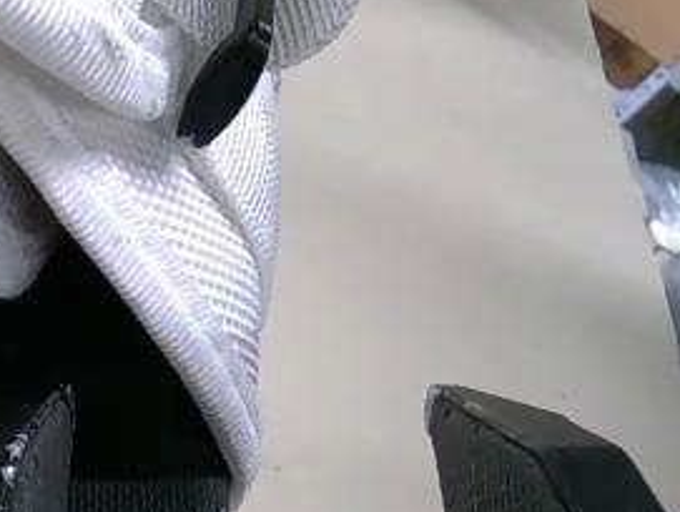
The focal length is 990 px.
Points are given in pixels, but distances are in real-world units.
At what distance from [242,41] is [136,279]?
21mm

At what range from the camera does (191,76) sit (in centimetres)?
8.4

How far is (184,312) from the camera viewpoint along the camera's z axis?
0.083 meters

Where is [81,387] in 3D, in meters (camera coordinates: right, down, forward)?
(-0.024, 0.012, 0.090)

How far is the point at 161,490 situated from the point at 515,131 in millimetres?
183

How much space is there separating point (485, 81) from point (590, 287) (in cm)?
6.4

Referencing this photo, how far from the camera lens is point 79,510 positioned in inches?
3.42

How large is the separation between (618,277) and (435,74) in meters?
0.065

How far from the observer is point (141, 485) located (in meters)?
0.091

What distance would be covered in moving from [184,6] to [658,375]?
167 mm

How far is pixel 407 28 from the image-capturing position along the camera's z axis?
0.259 meters

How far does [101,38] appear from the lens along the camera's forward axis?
0.071m

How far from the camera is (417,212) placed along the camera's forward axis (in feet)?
0.683

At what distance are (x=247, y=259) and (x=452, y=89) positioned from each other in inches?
6.64

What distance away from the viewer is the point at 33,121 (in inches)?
2.91

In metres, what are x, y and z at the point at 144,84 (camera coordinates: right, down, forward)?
(-0.015, -0.013, 0.077)

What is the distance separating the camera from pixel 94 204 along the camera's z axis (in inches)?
3.05

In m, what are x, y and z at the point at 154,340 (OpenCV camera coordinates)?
(-0.016, 0.007, 0.085)
